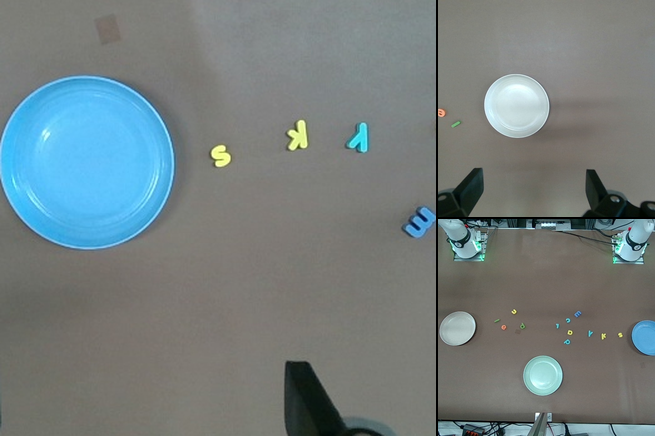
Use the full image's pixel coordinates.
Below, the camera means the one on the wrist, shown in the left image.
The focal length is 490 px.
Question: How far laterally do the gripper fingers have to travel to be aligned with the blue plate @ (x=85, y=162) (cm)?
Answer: About 9.4 cm left.

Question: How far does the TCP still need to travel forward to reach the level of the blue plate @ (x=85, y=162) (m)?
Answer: 0.412 m forward.

